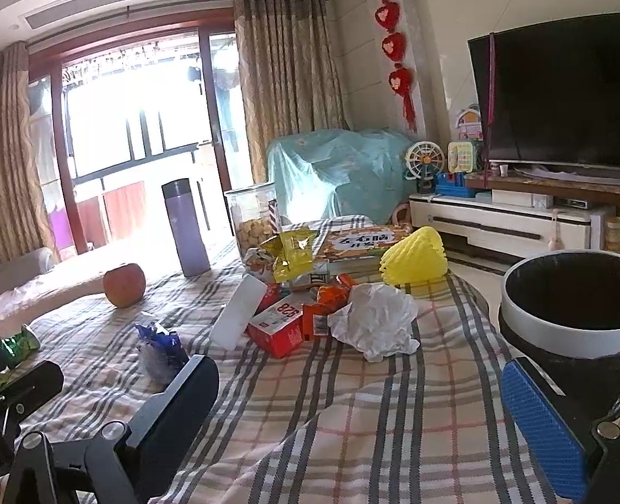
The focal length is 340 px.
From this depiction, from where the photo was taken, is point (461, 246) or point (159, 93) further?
point (159, 93)

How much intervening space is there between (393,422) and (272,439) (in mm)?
94

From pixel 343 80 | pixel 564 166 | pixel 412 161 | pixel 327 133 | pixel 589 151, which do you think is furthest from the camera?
pixel 343 80

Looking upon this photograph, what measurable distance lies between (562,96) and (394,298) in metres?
1.515

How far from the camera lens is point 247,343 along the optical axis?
372 millimetres

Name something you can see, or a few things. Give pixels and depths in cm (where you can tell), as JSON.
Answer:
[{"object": "sofa", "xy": [15, 275]}, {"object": "TV", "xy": [587, 94], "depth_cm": 96.5}, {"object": "black liner", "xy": [585, 306], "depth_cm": 33.4}]

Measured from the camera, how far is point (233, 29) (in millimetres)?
2471

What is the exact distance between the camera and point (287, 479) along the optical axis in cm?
18.9

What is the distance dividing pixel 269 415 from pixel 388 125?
2.609m

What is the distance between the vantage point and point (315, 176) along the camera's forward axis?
212.2 cm

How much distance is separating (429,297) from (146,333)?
0.321 m

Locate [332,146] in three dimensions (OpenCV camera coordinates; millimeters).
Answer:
(149, -755, 2351)

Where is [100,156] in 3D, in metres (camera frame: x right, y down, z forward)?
(-2.522, -1.119, 3.353)

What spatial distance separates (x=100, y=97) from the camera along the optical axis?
9.710ft

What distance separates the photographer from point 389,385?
25.1 centimetres

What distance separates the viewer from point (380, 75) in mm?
2431

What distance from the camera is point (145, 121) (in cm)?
353.7

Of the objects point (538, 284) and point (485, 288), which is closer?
point (538, 284)
